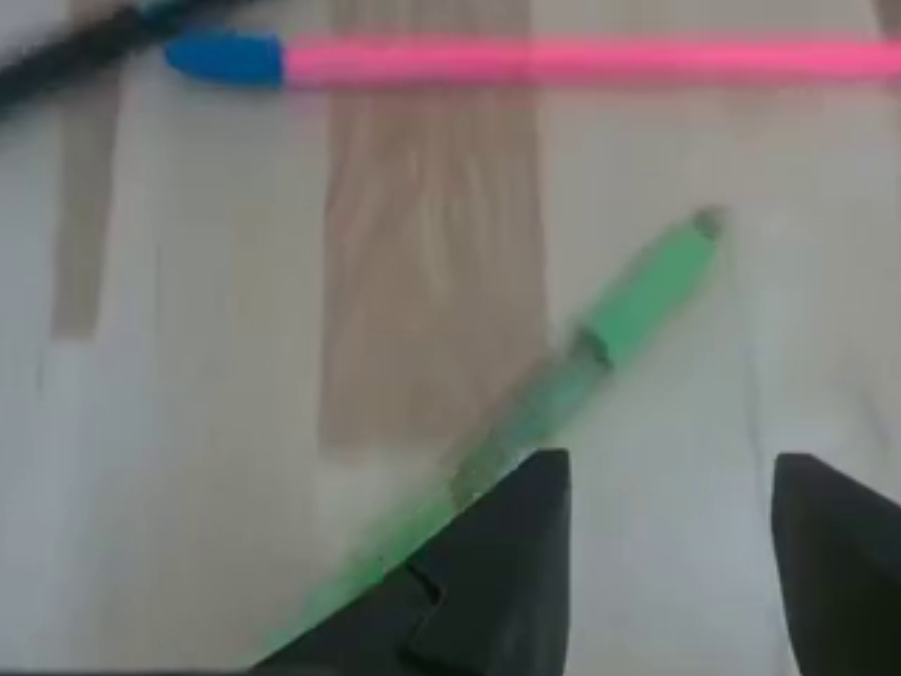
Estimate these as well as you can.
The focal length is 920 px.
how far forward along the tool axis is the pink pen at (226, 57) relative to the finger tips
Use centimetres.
10.7 cm
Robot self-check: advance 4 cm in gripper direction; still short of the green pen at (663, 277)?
yep
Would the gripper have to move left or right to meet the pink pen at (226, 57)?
left
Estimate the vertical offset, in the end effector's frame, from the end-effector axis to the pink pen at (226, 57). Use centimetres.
up 4.2 cm
